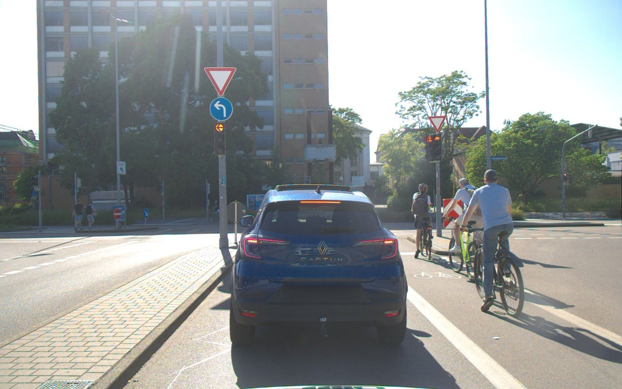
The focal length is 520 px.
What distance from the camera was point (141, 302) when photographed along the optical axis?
6.77 m

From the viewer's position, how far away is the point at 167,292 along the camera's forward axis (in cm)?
744

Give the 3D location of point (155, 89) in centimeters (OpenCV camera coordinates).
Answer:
(-1504, -913, 4913)

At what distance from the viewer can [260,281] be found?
482cm

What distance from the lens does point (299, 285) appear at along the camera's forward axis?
4736mm

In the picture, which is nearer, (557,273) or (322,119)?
(557,273)

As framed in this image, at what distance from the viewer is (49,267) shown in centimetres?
1199

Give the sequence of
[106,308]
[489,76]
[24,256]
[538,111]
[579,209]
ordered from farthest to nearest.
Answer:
[538,111] → [579,209] → [489,76] → [24,256] → [106,308]

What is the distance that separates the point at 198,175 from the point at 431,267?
41903mm

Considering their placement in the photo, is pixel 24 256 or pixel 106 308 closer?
pixel 106 308

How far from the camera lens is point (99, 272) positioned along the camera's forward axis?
419 inches

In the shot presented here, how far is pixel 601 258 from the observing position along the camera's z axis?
12234 millimetres

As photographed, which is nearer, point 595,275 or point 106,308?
point 106,308

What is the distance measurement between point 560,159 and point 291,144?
44972 mm

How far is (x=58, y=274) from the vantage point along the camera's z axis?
34.8ft

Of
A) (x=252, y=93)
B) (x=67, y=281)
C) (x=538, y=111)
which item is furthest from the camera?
(x=252, y=93)

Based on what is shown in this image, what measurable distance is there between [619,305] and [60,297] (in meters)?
8.16

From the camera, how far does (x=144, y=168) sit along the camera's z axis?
50863 millimetres

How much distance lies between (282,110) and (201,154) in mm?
29065

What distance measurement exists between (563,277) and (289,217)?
22.8 ft

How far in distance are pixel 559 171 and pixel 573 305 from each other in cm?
3818

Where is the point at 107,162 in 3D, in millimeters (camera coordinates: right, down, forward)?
(-20594, -2726, 51583)

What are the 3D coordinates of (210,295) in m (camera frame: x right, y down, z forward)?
(-1.58, 1.47, 7.79)
